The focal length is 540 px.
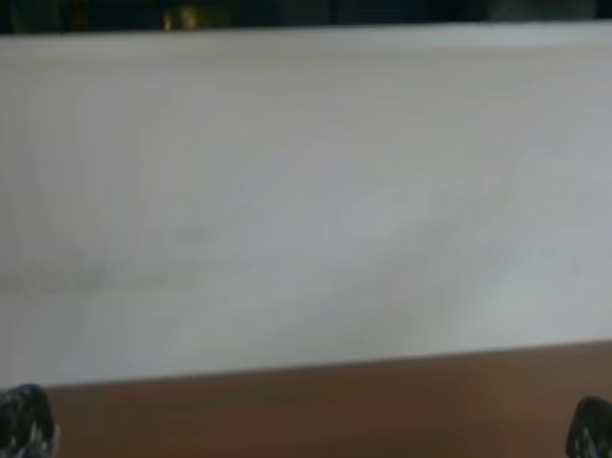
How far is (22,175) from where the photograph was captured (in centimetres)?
57.7

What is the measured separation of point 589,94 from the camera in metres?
0.605

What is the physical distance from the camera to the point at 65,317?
24.22 inches

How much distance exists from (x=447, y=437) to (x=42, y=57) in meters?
0.543

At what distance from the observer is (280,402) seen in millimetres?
570

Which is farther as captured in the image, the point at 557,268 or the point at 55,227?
the point at 557,268

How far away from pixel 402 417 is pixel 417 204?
23.4cm

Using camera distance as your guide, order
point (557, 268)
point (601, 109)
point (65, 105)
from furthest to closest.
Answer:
point (557, 268), point (601, 109), point (65, 105)

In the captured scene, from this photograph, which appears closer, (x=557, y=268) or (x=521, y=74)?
(x=521, y=74)

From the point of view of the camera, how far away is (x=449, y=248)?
63.4 cm

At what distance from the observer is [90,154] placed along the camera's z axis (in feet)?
1.893

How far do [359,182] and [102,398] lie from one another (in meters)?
0.368

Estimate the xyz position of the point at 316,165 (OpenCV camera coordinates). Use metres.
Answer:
(0.011, -0.070, 0.600)

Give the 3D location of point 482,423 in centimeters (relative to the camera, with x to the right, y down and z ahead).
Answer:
(16.9, 18.6, 51.0)

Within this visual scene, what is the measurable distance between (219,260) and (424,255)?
23.7 centimetres

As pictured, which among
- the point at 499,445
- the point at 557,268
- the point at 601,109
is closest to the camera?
the point at 499,445

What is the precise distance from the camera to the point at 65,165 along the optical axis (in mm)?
578

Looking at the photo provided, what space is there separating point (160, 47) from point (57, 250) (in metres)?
0.247

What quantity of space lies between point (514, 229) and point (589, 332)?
6.99 inches

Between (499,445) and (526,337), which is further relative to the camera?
(526,337)

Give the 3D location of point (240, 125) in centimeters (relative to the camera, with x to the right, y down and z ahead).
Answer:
(-6.9, -11.1, 58.3)

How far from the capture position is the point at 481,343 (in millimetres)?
665

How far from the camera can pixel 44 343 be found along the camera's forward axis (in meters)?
0.620
